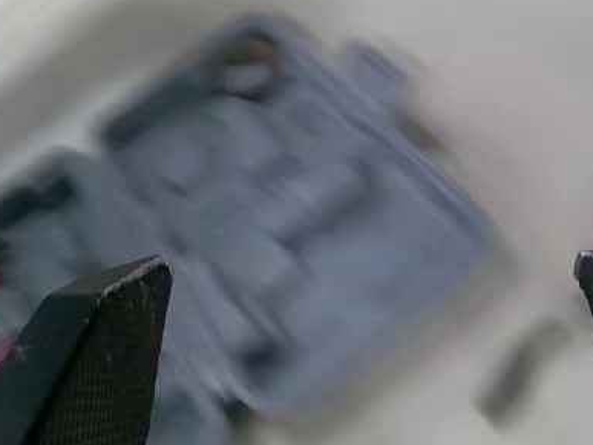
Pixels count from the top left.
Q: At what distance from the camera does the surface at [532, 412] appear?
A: roughly 210 millimetres
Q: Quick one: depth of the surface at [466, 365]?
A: roughly 225 millimetres
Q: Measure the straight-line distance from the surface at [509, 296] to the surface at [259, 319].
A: roughly 103 millimetres
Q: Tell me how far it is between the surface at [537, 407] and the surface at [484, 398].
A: roughly 18 millimetres
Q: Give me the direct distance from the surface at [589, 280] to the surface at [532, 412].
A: roughly 135 millimetres
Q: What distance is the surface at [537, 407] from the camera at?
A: roughly 210 millimetres
